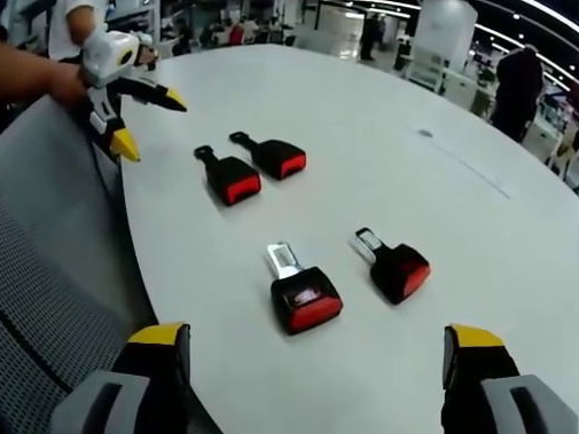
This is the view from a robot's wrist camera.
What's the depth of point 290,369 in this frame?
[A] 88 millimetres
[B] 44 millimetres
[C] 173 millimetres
[C] 173 millimetres
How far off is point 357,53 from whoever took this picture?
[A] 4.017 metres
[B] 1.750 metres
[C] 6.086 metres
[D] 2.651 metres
[A] 4.017 metres
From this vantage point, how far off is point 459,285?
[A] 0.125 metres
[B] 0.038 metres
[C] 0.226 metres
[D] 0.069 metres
[C] 0.226 metres
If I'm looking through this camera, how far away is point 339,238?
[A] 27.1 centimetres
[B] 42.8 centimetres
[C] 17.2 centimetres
[A] 27.1 centimetres
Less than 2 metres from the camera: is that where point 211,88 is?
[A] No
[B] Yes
[B] Yes
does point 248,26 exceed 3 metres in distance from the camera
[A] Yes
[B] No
[A] Yes
